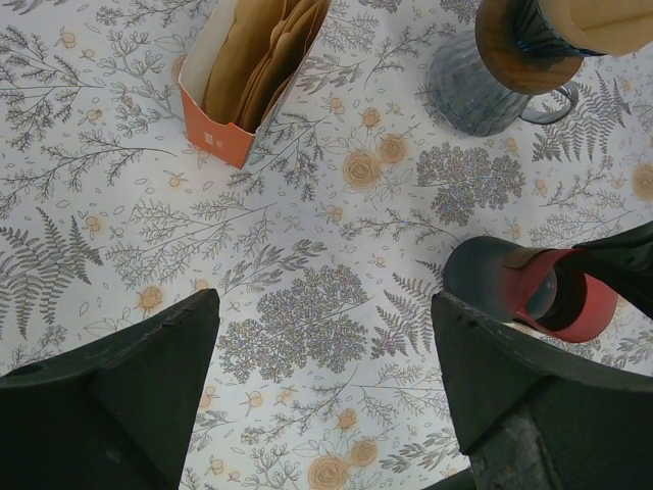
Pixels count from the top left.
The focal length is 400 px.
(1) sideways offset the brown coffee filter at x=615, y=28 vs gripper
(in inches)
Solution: right by 8
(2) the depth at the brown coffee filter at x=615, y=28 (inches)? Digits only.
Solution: 11
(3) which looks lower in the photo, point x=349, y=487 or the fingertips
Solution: point x=349, y=487
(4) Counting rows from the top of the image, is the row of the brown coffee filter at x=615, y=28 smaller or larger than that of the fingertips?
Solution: smaller
